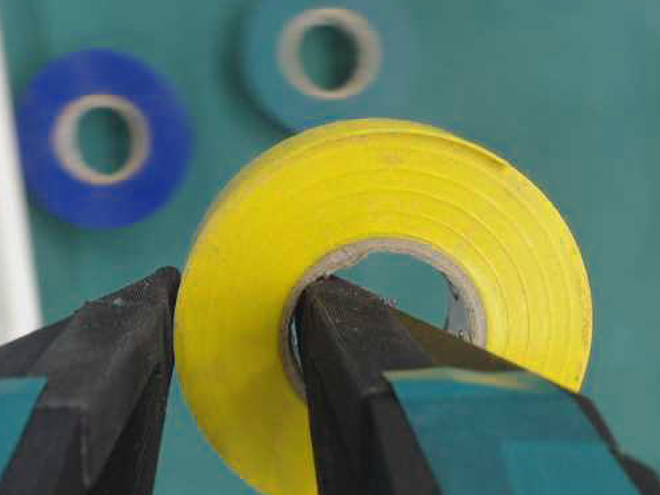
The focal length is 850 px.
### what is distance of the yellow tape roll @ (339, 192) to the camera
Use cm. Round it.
13cm

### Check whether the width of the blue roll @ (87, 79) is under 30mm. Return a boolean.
false

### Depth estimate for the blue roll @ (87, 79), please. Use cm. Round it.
36cm

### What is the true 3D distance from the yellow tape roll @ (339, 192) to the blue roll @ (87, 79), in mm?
242mm

